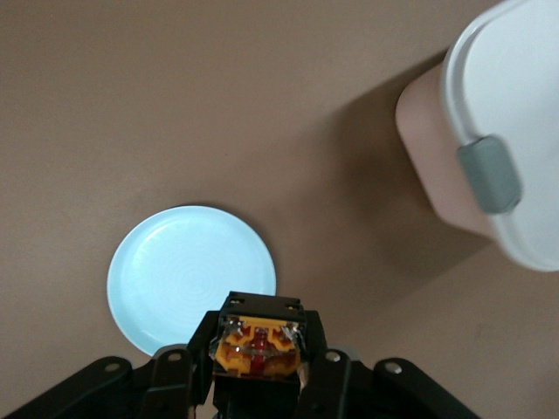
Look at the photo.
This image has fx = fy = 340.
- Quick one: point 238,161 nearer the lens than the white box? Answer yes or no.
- No
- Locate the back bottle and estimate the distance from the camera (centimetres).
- I don't see a back bottle.
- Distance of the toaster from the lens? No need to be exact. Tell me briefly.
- This photo doesn't show any toaster.
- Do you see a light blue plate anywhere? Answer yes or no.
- Yes
